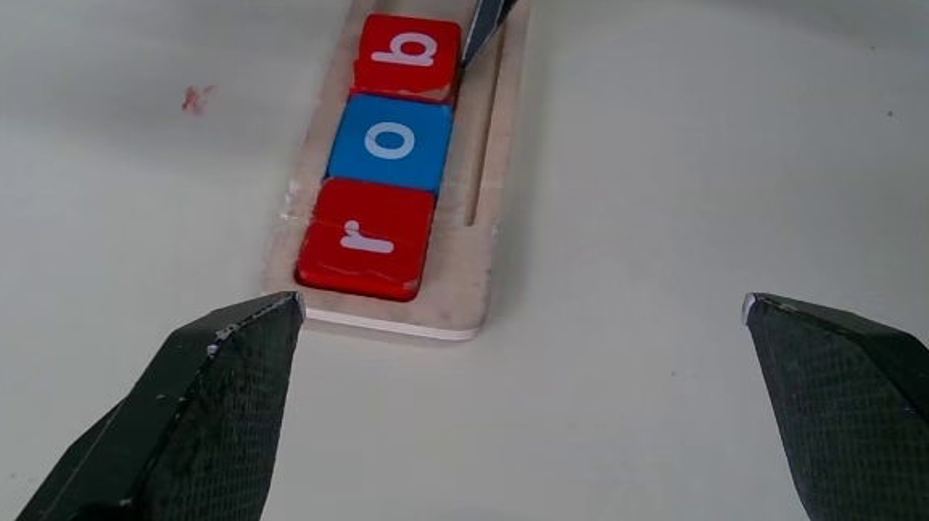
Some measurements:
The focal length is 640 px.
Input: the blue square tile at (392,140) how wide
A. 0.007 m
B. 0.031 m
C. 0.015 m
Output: B
